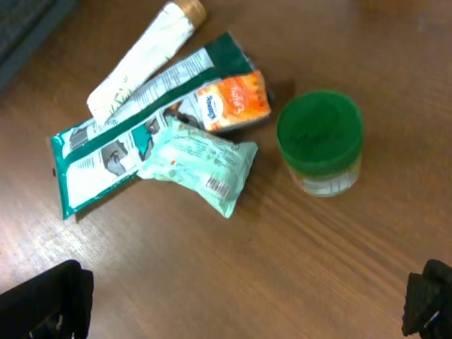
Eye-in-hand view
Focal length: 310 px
**Question:** Would the ribbed green plastic lid take up more of the picture if it were relocated to the green packet at (101,153)'s position?
**Answer:** No.

**Question:** Swiping the ribbed green plastic lid toward the gripper: left or right, from the camera's view?
**Answer:** Left.

**Question:** If your gaze crosses the photo side to side and lands on the ribbed green plastic lid later than the green packet at (101,153), which edge is it heading toward, left or right?
**Answer:** Right.

**Question:** Pushing it away from the image centre, which direction does the green packet at (101,153) go: left or right?
**Answer:** Left.

